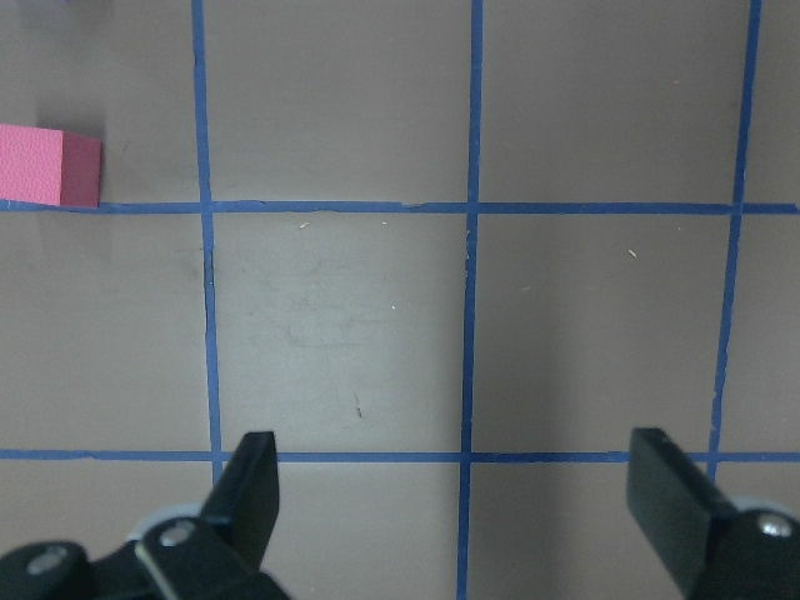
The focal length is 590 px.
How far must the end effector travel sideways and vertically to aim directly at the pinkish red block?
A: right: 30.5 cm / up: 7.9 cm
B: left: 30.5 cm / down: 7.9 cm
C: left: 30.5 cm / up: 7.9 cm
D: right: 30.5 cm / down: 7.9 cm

C: left: 30.5 cm / up: 7.9 cm

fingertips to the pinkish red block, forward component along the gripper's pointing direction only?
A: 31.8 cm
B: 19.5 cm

A: 31.8 cm

